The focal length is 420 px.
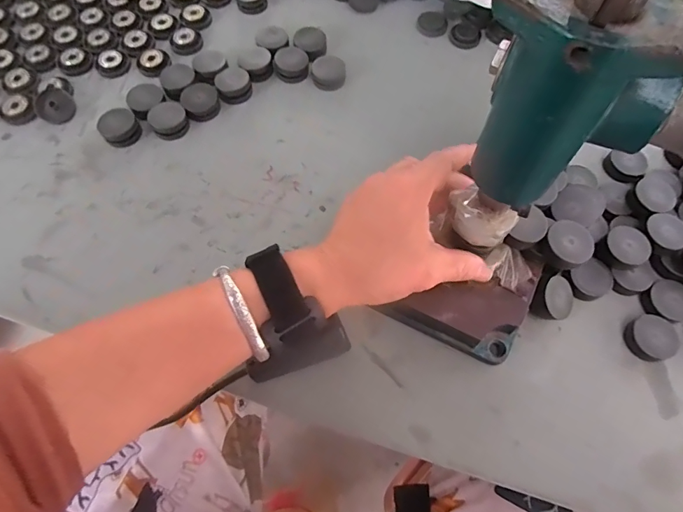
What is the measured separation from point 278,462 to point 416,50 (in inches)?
34.37

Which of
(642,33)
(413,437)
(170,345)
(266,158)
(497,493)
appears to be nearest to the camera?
(642,33)

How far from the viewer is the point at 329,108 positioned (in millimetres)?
416

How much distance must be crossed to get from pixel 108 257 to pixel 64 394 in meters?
0.18

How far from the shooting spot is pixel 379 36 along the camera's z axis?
1.498 feet

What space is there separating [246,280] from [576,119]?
18.2 centimetres

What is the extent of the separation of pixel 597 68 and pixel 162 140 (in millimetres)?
363

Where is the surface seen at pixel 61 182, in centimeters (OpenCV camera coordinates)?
(-24.7, -6.5, 38.2)

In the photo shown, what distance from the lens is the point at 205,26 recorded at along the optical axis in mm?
458

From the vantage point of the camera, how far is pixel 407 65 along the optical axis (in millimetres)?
437

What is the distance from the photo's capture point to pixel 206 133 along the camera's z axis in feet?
1.32

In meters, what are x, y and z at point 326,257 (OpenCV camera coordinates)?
(-0.009, 0.001, 0.246)

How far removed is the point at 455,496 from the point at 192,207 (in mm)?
329

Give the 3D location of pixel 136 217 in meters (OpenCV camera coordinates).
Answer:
(-0.174, -0.033, 0.365)

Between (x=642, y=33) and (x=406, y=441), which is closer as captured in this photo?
(x=642, y=33)

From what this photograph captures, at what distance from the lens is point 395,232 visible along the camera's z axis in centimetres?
24.6

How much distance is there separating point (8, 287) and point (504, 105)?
1.232 feet

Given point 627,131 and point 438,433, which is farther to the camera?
point 438,433

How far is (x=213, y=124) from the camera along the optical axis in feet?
1.33

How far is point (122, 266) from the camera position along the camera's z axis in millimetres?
345

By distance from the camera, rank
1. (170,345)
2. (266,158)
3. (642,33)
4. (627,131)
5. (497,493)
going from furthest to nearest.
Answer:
(266,158)
(497,493)
(170,345)
(627,131)
(642,33)

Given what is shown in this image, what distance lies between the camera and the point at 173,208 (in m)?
0.37

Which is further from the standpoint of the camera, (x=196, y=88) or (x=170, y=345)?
(x=196, y=88)
